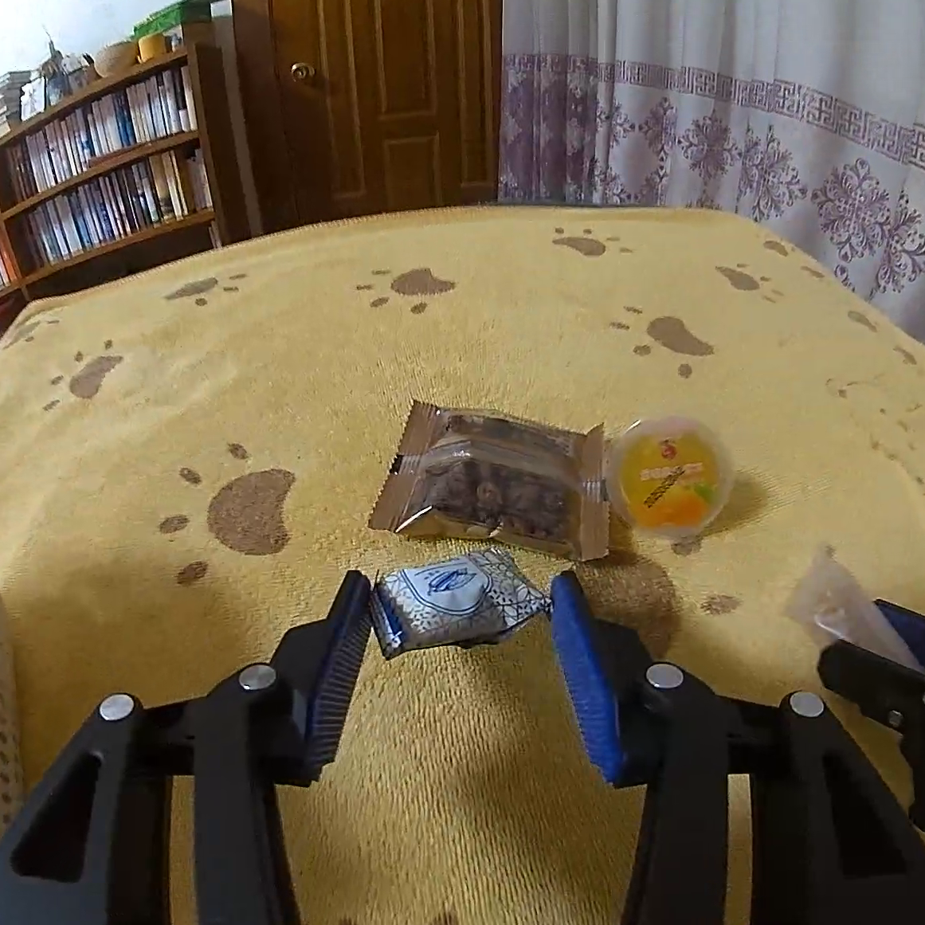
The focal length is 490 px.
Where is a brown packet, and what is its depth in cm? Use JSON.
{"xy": [468, 473], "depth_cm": 16.7}
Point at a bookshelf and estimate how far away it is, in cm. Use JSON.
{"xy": [123, 178], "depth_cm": 104.2}
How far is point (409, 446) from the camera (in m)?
0.20
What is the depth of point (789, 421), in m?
0.21
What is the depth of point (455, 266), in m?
0.33
